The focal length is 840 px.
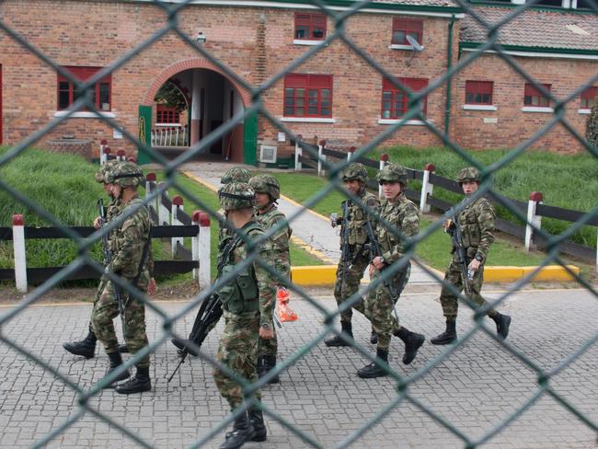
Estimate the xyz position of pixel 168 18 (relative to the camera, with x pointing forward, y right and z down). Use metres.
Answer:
(1.69, -0.26, -0.41)

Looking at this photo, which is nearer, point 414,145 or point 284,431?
point 284,431

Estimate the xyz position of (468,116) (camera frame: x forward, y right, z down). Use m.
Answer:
(26.62, 5.40, -3.44)

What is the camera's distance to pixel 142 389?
6.99 m

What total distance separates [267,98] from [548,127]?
70.9 feet

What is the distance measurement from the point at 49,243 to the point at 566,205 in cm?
852

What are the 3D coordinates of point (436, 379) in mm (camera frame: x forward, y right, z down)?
(7570, 1244, 1402)

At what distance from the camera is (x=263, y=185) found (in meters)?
7.46

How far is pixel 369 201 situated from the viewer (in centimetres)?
799

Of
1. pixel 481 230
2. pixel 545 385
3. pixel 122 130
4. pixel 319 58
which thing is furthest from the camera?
pixel 319 58

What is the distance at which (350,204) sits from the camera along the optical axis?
8.43 meters

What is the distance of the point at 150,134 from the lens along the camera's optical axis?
81.0 ft

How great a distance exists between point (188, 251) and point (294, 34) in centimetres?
1470

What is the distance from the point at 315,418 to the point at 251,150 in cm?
1884

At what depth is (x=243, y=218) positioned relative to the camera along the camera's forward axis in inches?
233

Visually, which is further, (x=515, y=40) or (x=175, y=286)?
(x=515, y=40)

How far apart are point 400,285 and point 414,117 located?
5.91 m

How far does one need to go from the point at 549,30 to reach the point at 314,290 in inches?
792

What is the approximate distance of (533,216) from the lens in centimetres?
1294

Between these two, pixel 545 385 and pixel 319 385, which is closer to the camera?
pixel 545 385

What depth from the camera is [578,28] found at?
95.0ft

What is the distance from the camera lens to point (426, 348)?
8680mm

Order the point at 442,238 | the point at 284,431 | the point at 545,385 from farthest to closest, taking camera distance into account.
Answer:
the point at 442,238 > the point at 284,431 > the point at 545,385
